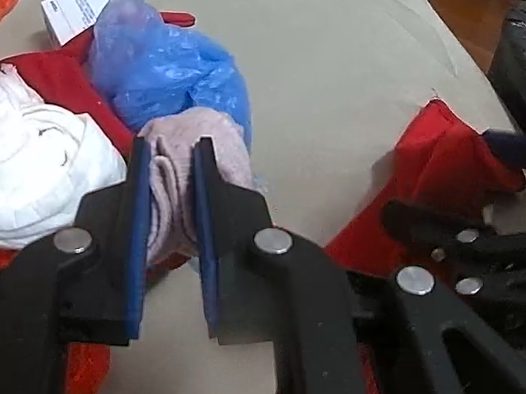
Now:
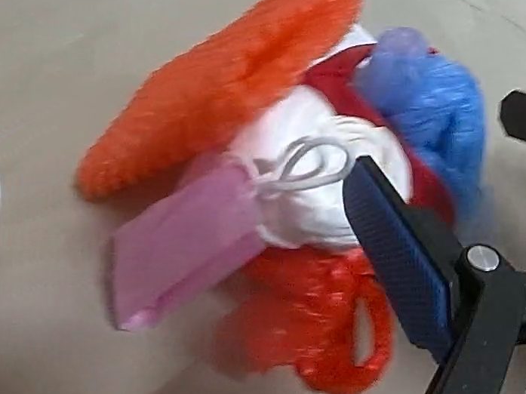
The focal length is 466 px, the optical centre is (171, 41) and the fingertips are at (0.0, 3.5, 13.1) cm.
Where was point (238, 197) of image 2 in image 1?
out of view
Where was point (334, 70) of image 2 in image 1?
[71, 48]
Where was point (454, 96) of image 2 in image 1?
[184, 73]
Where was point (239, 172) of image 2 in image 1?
out of view
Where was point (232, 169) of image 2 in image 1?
out of view
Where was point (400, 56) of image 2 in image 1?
[120, 31]
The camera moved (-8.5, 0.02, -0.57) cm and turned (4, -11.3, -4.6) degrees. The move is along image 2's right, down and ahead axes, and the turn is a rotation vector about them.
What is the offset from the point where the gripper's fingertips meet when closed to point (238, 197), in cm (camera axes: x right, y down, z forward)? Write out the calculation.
Same point in image 1: out of view, so can't triangulate
Depth by eye ≈ 14.1 cm
Right of the camera ≈ 2.1 cm
Down from the camera ≈ 5.0 cm
From the fingertips = (right, down, depth) - fingertips = (2.1, 5.0, 14.1) - (0.0, 3.5, 13.1) = (2.1, 1.5, 1.0) cm
Is that point where the fingertips would close? maybe
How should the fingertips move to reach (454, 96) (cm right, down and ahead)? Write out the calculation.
Same point in image 1: (184, 73)
Lens distortion: too large to triangulate
Depth by eye ≈ 17.2 cm
Right of the camera ≈ 12.2 cm
Down from the camera ≈ 2.4 cm
From the fingertips = (right, down, depth) - fingertips = (12.2, 2.4, 17.2) - (0.0, 3.5, 13.1) = (12.2, -1.1, 4.1) cm
Is that point where the fingertips would close? no
